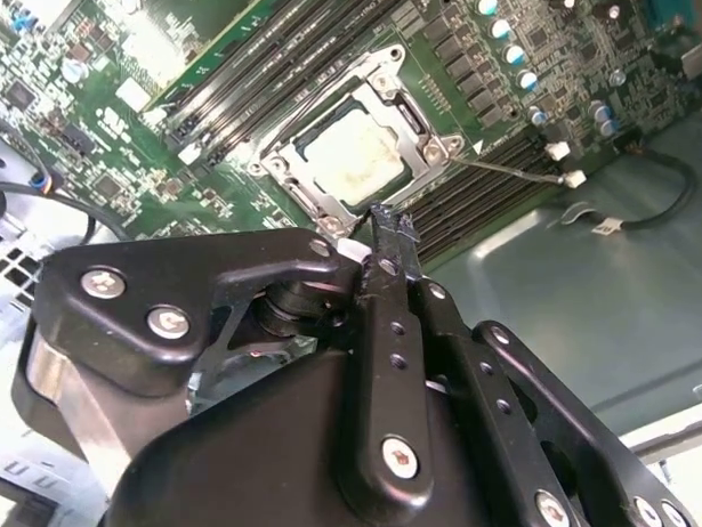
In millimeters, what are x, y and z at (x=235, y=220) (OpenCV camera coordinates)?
(-68, -25, 268)

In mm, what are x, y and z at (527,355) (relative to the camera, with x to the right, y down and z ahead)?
(44, 23, 113)

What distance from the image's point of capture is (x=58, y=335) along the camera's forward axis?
0.066 m

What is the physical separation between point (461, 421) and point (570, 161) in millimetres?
191

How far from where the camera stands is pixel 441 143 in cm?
23.8

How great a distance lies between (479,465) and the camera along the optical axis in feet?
0.242

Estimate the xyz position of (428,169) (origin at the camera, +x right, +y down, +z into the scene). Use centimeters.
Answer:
(4.2, -5.1, 24.4)

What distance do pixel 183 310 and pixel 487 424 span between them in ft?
0.177

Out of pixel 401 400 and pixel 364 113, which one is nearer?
pixel 401 400

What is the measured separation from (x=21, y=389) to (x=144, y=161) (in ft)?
0.643

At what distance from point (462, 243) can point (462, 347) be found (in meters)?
0.187

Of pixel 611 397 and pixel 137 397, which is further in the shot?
pixel 611 397

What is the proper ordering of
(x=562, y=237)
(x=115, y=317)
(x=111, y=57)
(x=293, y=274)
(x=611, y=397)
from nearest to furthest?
(x=115, y=317), (x=293, y=274), (x=611, y=397), (x=111, y=57), (x=562, y=237)

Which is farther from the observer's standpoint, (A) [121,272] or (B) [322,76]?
(B) [322,76]

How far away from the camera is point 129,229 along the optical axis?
0.890 feet

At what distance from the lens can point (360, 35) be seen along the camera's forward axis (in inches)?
8.32

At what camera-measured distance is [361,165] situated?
0.791 ft

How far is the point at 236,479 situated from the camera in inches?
2.24

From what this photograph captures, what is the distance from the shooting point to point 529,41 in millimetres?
214

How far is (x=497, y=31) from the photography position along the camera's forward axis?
20.4cm

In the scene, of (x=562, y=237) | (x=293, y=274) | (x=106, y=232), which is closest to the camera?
(x=293, y=274)

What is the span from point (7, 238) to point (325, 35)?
234 millimetres

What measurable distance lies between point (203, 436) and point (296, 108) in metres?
0.198
